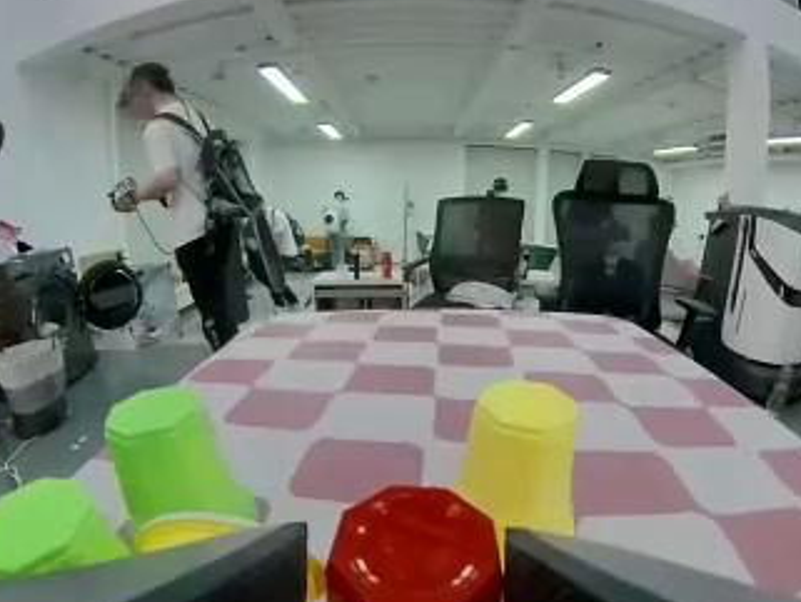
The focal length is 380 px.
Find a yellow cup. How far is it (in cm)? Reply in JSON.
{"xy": [517, 478], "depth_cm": 15.5}
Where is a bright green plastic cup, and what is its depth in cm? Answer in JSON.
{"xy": [78, 540], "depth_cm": 9.0}
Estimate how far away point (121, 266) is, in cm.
222.2
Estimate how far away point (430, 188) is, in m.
5.043
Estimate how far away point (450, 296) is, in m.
1.979
